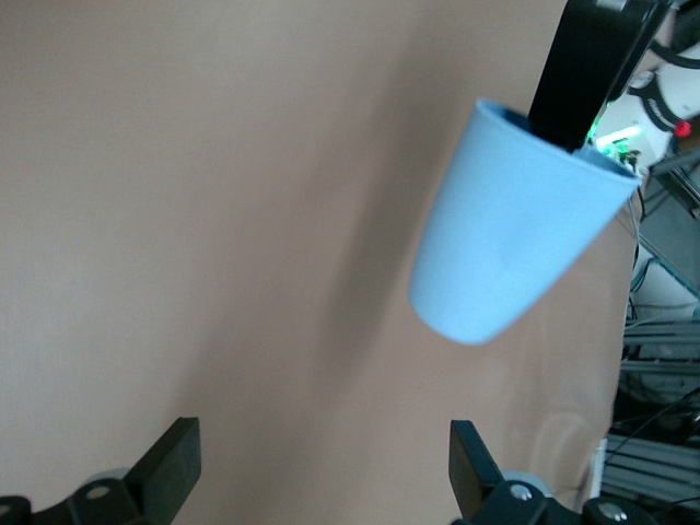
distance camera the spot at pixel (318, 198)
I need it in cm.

55.8 centimetres.

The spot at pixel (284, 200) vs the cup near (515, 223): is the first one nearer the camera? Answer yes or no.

no

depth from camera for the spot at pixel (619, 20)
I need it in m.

About 0.251 metres from the camera.

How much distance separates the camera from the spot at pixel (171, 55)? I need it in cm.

That's 49.4 centimetres.

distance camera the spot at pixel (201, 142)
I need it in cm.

Somewhere near 49.6 centimetres.

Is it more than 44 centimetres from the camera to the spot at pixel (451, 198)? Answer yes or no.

no

